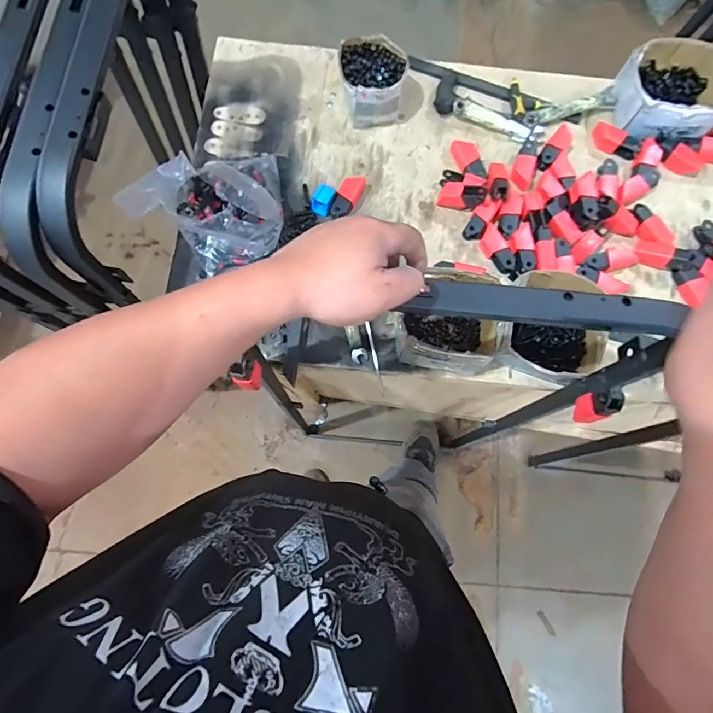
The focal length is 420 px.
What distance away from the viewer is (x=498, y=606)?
133.5 cm

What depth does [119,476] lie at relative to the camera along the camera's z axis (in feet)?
4.431

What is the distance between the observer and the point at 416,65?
808 millimetres

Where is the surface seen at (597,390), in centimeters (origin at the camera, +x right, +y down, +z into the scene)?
(32.3, 4.5, 55.9)

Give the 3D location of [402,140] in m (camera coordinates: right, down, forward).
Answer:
(0.087, -0.408, 0.789)

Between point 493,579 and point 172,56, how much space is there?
160.8cm

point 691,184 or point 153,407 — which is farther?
point 691,184

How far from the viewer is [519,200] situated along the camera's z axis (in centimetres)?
73.9

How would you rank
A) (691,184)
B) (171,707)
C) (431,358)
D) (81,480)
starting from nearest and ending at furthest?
(171,707) < (81,480) < (431,358) < (691,184)

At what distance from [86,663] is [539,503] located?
142.3 cm

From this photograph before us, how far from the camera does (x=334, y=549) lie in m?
0.305

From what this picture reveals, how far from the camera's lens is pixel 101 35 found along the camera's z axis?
452mm

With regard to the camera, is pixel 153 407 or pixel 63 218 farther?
pixel 63 218

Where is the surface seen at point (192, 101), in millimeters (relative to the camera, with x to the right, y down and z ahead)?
(-327, -508, 831)

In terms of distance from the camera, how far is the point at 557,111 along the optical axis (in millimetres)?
791

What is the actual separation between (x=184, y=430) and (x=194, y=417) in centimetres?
5.4

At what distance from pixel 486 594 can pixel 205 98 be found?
1553 mm

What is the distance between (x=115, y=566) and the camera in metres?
0.268

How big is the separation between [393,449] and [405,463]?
114 mm

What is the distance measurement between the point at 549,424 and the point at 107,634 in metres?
1.430

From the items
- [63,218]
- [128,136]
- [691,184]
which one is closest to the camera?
[63,218]

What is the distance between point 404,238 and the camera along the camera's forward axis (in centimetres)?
33.8

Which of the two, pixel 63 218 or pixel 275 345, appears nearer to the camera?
pixel 63 218
